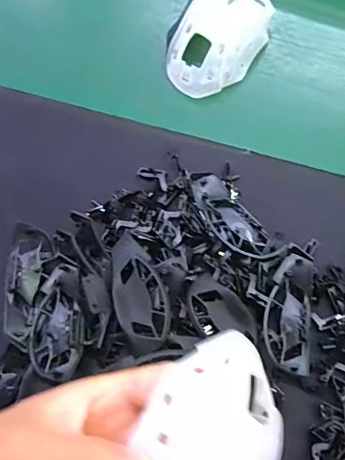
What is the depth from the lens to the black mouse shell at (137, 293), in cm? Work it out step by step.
Edges: (128, 233), (147, 355)
Real size across the line of sight ≈ 8.5 cm
Apparent size = √((147 - 128)² + (355 - 233)²) = 123 px
Focal length ≈ 450 px
Distance = focal length × real size / apparent size = 450 × 8.5 / 123 = 31.1 cm
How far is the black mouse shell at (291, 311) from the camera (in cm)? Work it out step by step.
Edges: (292, 245), (285, 373)
Real size across the line of sight ≈ 8.8 cm
Apparent size = √((292 - 285)² + (373 - 245)²) = 128 px
Distance = focal length × real size / apparent size = 450 × 8.8 / 128 = 30.9 cm
